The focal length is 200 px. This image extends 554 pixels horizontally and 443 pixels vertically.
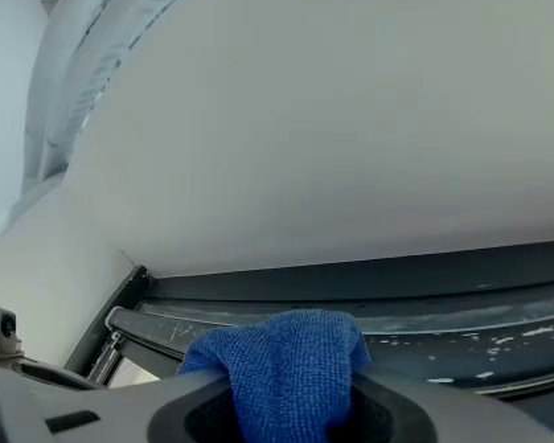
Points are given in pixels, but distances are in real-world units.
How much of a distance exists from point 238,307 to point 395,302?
0.179m

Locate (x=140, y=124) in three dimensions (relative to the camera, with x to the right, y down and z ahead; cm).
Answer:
(-14.2, -10.5, 18.5)

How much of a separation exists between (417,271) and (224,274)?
10.46 inches

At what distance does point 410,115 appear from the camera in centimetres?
11.8

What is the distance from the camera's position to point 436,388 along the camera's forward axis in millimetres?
43

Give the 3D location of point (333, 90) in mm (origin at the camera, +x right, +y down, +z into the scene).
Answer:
(37, -92, 127)

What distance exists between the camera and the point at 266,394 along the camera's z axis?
0.183 ft

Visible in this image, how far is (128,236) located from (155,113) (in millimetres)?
265

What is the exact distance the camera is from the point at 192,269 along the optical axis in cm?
33.6

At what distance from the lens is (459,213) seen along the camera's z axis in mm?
140

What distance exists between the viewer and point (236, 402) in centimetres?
5.6

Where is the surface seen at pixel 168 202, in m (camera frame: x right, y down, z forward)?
(-0.140, -0.027, 0.247)

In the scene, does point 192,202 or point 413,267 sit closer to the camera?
point 413,267

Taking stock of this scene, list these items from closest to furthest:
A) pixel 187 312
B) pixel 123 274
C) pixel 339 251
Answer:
pixel 339 251, pixel 187 312, pixel 123 274

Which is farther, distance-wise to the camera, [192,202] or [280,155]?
[192,202]

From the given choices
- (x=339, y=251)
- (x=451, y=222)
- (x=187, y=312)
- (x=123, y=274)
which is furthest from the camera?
(x=123, y=274)

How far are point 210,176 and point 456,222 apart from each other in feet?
0.797

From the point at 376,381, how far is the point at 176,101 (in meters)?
0.237

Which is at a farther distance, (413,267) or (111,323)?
(111,323)

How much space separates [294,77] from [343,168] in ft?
0.254

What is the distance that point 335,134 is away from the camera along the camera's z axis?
0.145m

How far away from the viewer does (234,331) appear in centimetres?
7.9

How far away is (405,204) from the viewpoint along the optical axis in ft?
0.513
